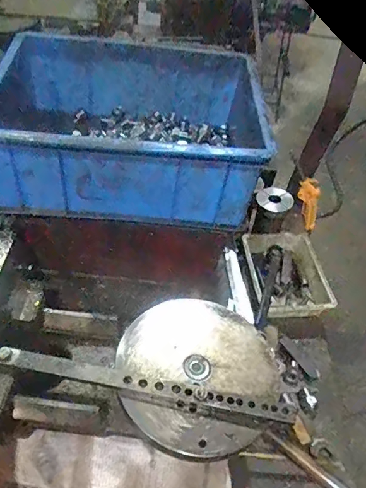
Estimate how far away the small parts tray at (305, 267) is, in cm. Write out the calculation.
Endpoints: (242, 236), (336, 306)
Actual size: about 21.4 cm
Size in pixels = sqrt((336 - 242)^2 + (306 - 236)^2) = 117 px
Focal length: about 410 px
Distance from the camera = focal length * actual size / size in pixels = 410 * 21.4 / 117 = 75.0 cm
